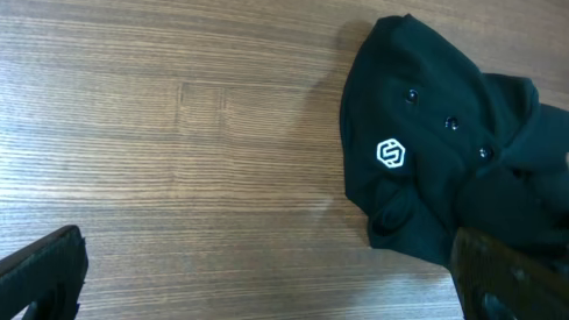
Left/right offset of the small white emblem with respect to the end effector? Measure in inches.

Right: 3.8 inches.

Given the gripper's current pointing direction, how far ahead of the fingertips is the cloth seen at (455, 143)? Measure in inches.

7.4 inches.

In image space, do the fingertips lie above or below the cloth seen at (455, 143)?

Below.

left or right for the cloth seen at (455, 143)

Right.

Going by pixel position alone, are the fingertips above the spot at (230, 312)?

Yes.

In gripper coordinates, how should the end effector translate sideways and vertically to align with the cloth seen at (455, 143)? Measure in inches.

Right: 5.8 inches and down: 3.2 inches.

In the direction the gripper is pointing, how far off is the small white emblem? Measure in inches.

7.3 inches.

